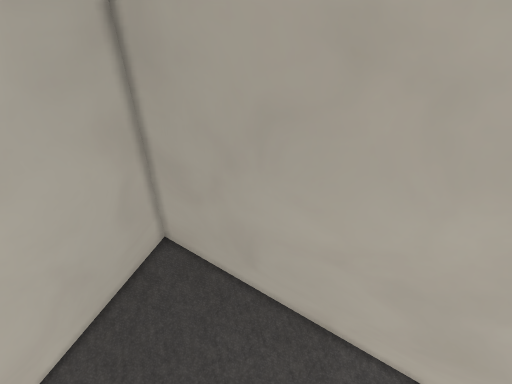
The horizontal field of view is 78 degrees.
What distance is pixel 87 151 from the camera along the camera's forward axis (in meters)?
0.83

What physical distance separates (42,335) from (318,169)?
3.325ft

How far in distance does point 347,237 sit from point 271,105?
41.4cm

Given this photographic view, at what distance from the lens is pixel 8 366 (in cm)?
93.2

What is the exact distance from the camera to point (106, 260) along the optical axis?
3.779 ft

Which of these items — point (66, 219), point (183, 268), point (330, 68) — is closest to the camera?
point (330, 68)

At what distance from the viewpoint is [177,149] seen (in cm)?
95.3

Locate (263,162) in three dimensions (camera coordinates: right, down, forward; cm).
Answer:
(1.9, -7.5, 80.4)

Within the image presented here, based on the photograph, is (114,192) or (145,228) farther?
(145,228)

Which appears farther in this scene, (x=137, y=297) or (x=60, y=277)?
(x=137, y=297)

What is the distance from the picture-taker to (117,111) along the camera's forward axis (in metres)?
0.86

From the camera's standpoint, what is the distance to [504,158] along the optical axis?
0.51 m

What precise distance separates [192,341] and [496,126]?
3.988ft

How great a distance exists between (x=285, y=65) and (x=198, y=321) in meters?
1.10

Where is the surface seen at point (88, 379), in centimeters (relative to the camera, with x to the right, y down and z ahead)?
(-60.8, 68.1, 114.8)

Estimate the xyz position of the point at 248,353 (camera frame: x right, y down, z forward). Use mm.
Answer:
(-30, 643, 1259)

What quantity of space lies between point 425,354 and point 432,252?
56.7 centimetres

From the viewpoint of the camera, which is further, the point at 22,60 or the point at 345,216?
the point at 345,216

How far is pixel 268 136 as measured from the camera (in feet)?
2.40

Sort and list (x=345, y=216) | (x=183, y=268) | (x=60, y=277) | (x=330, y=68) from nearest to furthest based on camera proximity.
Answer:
(x=330, y=68) → (x=345, y=216) → (x=60, y=277) → (x=183, y=268)

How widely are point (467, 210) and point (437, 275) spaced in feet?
0.79

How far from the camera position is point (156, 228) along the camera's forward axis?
4.602 feet

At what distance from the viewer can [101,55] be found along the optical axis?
2.404 ft
